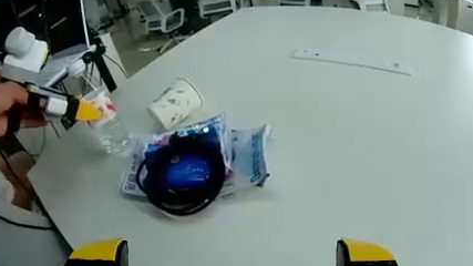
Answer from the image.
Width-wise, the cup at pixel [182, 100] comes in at 5.9 cm.
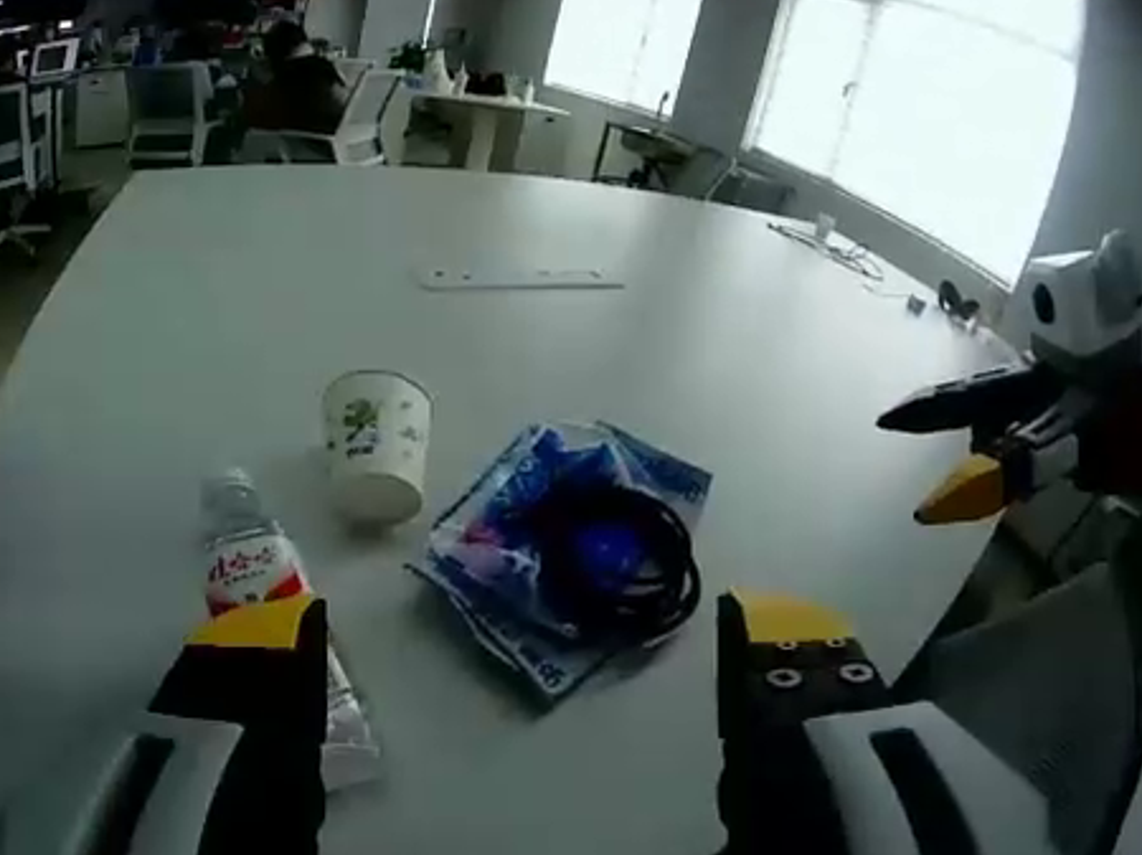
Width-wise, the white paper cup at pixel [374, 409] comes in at 5.6 cm.
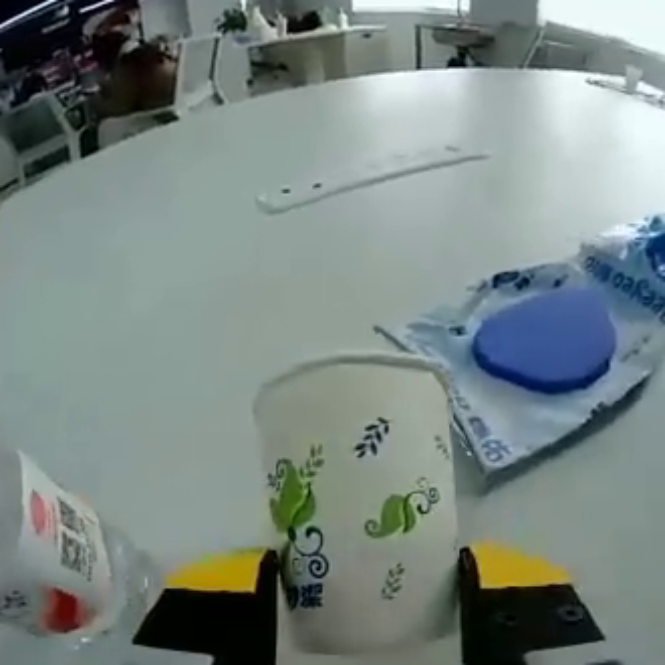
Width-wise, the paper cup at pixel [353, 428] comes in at 4.9 cm.
